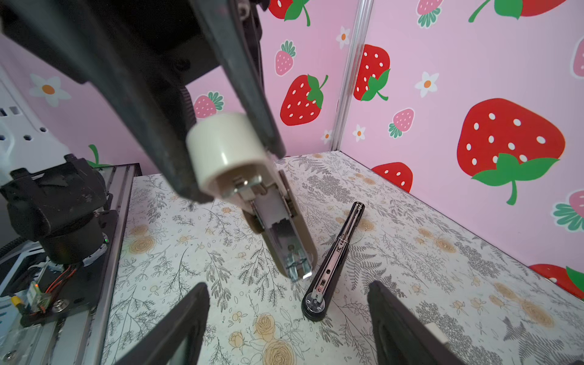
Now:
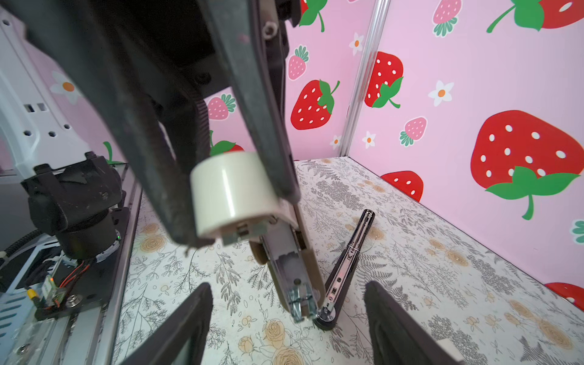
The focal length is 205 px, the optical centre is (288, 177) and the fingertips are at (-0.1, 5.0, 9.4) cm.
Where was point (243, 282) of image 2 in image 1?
[233, 279]
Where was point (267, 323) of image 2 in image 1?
[257, 317]
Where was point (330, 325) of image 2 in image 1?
[319, 315]
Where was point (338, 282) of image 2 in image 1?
[327, 274]
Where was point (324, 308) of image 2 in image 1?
[314, 300]
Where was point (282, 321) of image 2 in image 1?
[273, 315]
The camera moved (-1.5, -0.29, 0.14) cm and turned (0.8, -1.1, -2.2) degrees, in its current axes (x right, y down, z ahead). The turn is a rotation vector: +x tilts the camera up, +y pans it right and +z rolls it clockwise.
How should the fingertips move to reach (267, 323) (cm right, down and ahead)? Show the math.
Match in image 1: (257, 317)
Lens distortion: small, but non-square pixels can throw off triangulation
Depth by eye ≈ 28.2 cm
Right of the camera ≈ -2.9 cm
Down from the camera ≈ 18.8 cm
Offset = (right, down, depth) − fingertips = (-2.9, 18.8, 28.2) − (-0.1, 5.0, 9.4) = (-2.8, 13.8, 18.8) cm
Between the fingers? no
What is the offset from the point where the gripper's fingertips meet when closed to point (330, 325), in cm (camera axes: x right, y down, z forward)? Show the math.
Match in image 1: (319, 315)
Lens distortion: small, but non-square pixels can throw off triangulation
Depth by eye ≈ 28.4 cm
Right of the camera ≈ 5.8 cm
Down from the camera ≈ 19.2 cm
Offset = (right, down, depth) − fingertips = (5.8, 19.2, 28.4) − (-0.1, 5.0, 9.4) = (5.9, 14.2, 19.0) cm
Between the fingers? no
